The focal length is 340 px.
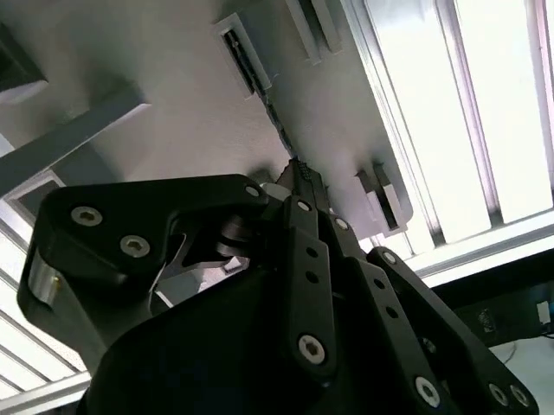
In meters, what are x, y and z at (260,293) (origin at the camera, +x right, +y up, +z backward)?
(-0.004, -0.021, -0.083)

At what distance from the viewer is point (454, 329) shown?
95 millimetres

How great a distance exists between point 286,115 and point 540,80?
0.460 ft

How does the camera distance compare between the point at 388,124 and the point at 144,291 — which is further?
the point at 388,124

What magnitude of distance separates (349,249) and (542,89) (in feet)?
0.536

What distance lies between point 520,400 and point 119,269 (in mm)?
97

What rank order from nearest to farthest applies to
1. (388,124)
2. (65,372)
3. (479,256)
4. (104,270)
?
(104,270) < (388,124) < (479,256) < (65,372)

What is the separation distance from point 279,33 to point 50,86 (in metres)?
0.130

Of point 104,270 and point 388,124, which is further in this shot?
point 388,124

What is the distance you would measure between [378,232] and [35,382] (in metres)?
0.379

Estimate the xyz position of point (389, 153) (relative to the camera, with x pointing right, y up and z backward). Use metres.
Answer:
(0.068, 0.031, -0.205)

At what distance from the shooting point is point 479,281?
326 millimetres

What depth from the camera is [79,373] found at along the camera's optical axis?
343mm

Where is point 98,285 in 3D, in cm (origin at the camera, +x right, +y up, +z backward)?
(-3.8, -1.7, -7.2)

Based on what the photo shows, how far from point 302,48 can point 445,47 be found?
76 millimetres

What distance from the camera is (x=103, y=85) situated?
18.8 centimetres

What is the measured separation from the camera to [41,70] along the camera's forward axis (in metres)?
0.185

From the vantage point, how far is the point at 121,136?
202 millimetres

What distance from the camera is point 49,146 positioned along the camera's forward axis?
0.398ft

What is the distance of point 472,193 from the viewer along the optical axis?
0.731 ft

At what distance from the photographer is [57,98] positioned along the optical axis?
7.59 inches

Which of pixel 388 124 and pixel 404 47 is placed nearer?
pixel 404 47

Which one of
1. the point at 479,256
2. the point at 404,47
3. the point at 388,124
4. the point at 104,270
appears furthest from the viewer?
the point at 479,256
